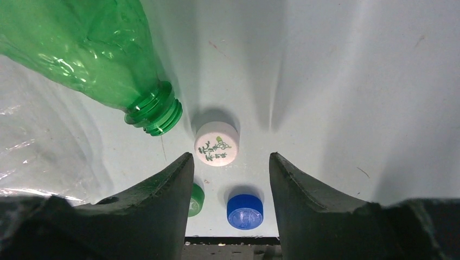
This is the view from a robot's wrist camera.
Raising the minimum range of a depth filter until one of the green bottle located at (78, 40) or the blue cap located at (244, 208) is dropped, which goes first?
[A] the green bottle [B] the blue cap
A
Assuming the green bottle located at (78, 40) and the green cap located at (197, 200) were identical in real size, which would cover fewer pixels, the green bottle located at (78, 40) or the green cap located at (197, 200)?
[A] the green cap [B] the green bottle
A
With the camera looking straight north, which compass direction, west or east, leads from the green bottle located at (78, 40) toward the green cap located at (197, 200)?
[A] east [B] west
A
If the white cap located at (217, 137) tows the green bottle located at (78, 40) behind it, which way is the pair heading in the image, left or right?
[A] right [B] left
A
